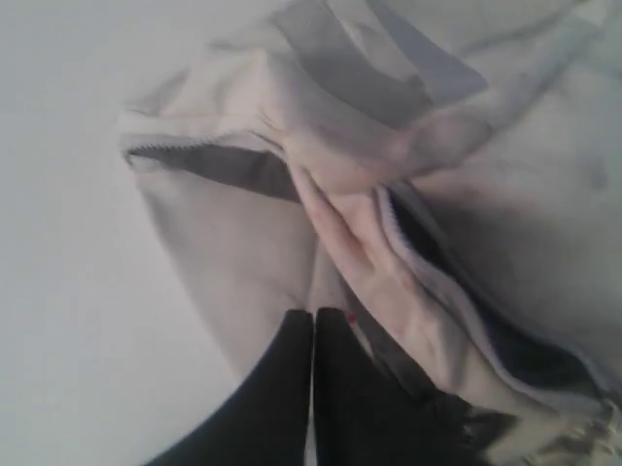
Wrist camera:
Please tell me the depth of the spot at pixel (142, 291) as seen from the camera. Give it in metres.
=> It's about 0.282 metres away.
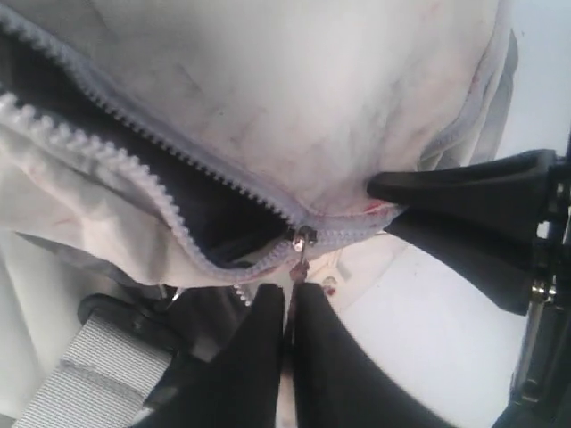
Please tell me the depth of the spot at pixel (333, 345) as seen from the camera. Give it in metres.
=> It's about 0.085 metres away.
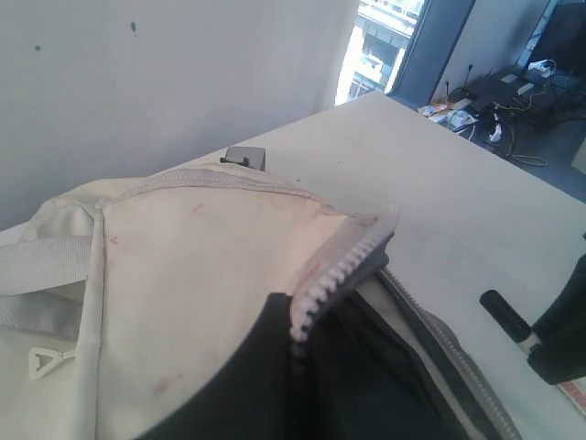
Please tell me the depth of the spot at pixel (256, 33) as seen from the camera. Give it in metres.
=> It's about 0.551 metres away.
